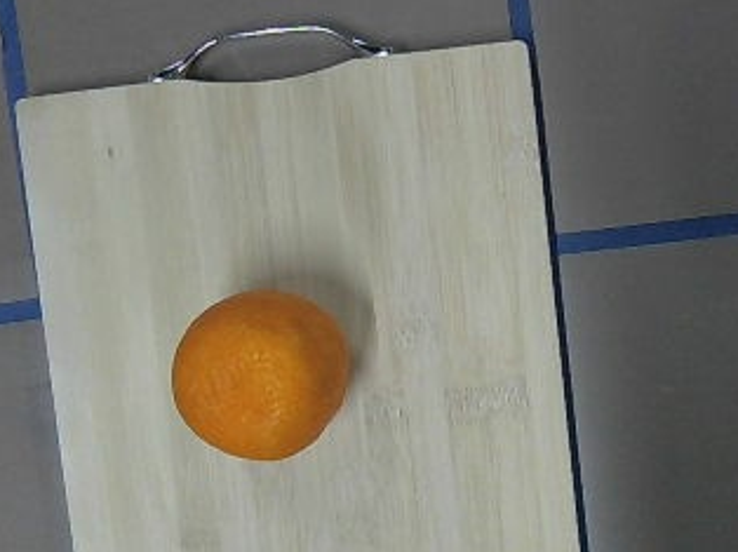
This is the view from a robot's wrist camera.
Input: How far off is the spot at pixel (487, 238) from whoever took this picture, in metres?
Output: 0.504
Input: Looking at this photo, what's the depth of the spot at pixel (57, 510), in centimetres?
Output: 55.2
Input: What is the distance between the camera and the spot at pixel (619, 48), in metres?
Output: 0.496
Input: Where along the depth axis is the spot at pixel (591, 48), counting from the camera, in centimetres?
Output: 49.8
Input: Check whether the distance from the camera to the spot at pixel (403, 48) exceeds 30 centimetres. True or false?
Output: True
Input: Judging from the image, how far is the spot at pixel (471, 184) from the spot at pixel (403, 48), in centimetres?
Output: 7.1
